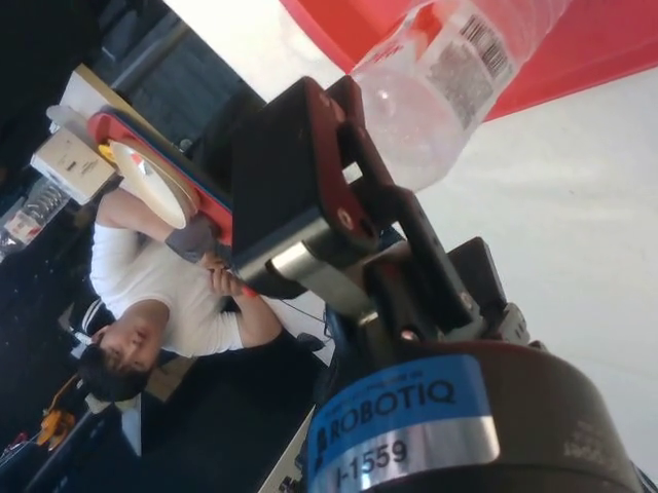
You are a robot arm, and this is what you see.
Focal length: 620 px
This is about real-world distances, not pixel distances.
- point-to-point distance the point at (502, 24)–the point at (574, 263): 0.37 m
- the point at (226, 454) ↔ the point at (110, 179) distance: 1.92 m
- the point at (502, 24) distance from viewpoint: 0.28 m
- depth diff the point at (110, 179) - the point at (574, 263): 0.85 m
